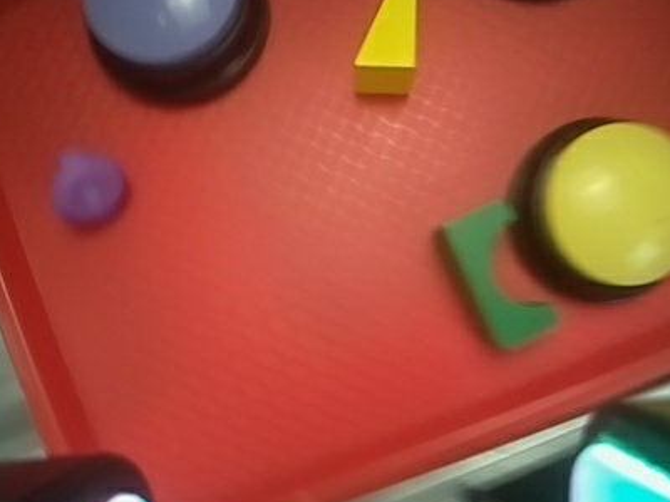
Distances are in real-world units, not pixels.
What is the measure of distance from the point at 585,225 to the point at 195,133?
0.603ft

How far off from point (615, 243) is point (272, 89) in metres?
0.172

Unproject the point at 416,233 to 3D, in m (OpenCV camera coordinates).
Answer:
(0.038, -0.009, 0.262)

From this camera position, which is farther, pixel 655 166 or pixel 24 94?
pixel 24 94

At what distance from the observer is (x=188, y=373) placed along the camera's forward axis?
0.261 metres

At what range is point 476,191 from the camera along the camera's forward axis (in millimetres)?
263

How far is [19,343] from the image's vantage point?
25.5 cm

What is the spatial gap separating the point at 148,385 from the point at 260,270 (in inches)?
2.99

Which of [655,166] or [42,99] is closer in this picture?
[655,166]

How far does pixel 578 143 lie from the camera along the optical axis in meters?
0.229

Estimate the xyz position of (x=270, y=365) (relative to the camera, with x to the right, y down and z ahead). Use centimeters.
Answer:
(-3.1, 5.4, 25.9)

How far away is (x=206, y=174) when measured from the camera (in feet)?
0.888

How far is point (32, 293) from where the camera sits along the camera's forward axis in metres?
0.266

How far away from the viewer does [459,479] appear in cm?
24.7

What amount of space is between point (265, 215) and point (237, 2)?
93 mm

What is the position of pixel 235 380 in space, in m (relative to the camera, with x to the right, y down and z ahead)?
(-0.047, 0.061, 0.259)

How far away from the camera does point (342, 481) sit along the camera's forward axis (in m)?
0.248

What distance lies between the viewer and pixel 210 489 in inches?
10.02

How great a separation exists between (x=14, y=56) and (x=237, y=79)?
4.55 inches

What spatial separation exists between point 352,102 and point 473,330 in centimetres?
12.3
